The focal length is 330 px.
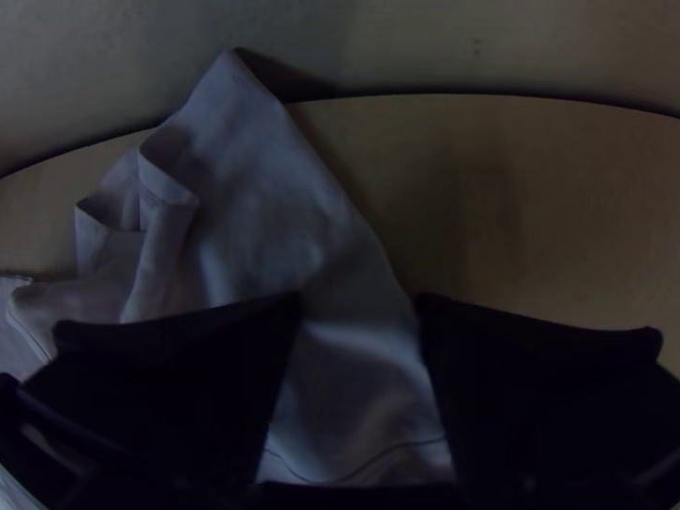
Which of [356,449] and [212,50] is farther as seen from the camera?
[212,50]

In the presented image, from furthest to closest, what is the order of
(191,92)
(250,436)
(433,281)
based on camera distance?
1. (191,92)
2. (433,281)
3. (250,436)

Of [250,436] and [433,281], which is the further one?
[433,281]

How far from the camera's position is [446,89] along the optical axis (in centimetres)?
14.0

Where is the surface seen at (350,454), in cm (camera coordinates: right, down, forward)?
(0.3, 6.5, 9.0)

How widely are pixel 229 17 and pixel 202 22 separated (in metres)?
0.012

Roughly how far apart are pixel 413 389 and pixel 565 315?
0.224ft

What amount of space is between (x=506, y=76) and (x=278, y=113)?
0.364 ft

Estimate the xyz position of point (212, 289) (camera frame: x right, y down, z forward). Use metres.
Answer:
(-0.050, 0.015, 0.122)

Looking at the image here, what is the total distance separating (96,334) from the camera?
45 mm

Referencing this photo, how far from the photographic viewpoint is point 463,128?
12.0cm

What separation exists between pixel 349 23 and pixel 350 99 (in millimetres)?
34

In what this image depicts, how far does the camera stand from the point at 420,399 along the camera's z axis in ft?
0.321

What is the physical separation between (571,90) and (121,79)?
242 millimetres

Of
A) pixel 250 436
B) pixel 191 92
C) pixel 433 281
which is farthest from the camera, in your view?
pixel 191 92

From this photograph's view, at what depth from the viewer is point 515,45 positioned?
0.106 meters

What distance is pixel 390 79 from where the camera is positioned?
0.137 metres

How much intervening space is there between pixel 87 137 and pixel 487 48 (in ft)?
0.832

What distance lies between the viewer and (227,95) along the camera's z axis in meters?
0.125

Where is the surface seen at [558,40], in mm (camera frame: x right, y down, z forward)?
(97, -92, 95)

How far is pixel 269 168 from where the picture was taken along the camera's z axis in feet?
0.415

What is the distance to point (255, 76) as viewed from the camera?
13.4 centimetres
